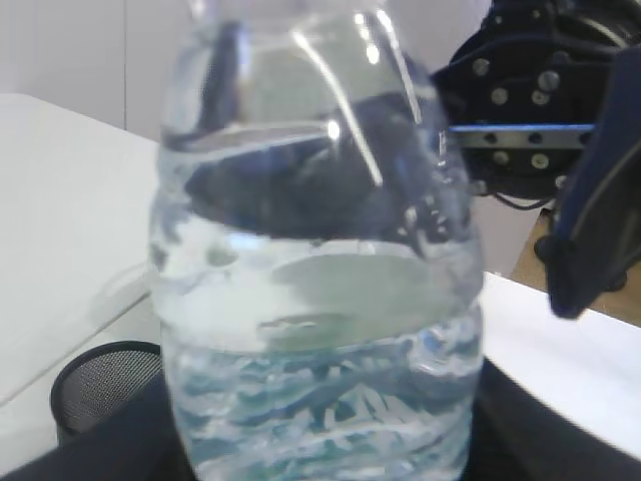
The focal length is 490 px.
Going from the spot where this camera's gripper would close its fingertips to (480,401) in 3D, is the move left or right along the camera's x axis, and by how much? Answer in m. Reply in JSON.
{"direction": "right", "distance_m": 0.025}

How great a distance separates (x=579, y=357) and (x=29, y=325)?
2.076ft

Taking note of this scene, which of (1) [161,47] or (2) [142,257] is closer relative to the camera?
(2) [142,257]

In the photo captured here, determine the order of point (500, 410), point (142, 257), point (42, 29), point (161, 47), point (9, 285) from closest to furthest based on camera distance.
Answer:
point (500, 410) → point (9, 285) → point (142, 257) → point (42, 29) → point (161, 47)

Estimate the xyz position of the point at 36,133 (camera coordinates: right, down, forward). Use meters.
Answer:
(-0.498, -0.159, 0.871)

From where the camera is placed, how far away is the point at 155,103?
1428mm

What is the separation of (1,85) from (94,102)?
0.251 meters

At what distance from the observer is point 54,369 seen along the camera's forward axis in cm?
46.6

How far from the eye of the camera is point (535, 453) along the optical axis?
0.219 feet

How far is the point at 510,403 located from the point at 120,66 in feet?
4.432

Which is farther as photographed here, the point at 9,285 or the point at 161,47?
the point at 161,47

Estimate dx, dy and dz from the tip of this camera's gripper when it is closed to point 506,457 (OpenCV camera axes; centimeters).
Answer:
(2.3, 0.0, -5.2)

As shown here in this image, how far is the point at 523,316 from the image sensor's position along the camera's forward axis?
67.8cm

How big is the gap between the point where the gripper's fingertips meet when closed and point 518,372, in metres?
0.527

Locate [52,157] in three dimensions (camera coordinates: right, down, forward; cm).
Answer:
(-43.6, -10.8, 80.8)

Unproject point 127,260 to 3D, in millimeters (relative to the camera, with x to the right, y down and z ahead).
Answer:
(-244, 45, 625)

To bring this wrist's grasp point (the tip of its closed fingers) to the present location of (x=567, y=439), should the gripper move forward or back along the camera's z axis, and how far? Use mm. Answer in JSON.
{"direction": "back", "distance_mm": 50}

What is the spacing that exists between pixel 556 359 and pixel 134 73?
1.182 m

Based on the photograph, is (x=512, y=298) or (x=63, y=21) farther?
(x=63, y=21)

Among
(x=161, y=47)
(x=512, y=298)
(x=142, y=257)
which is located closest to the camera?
(x=142, y=257)

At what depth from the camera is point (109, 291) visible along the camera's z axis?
0.570 m

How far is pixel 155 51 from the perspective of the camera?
134.3 centimetres

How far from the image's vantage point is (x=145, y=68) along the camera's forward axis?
133.4cm

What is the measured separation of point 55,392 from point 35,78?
94.2 centimetres

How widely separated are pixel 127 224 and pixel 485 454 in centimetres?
67.9

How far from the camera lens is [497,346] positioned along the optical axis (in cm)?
60.8

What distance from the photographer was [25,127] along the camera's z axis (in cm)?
88.1
